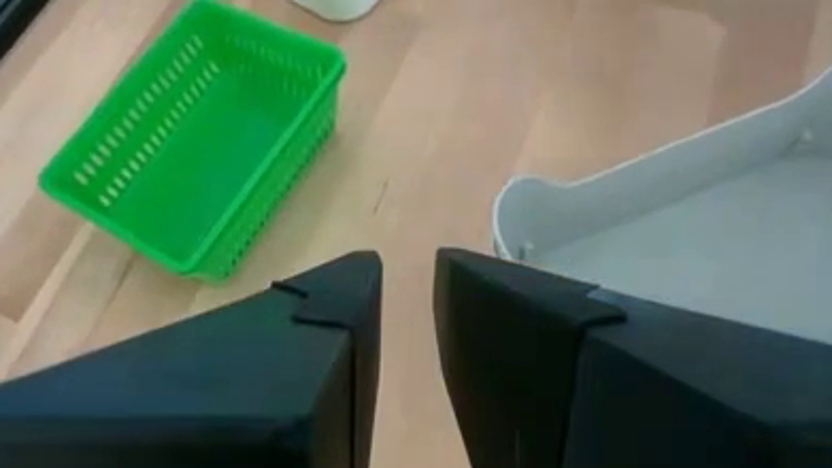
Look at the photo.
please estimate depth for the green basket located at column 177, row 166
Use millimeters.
about 440 mm
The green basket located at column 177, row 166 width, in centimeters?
about 12.0 cm
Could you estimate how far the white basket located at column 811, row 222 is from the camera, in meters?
about 0.355 m
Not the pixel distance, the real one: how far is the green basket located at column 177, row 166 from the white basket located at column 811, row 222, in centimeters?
about 36.0 cm
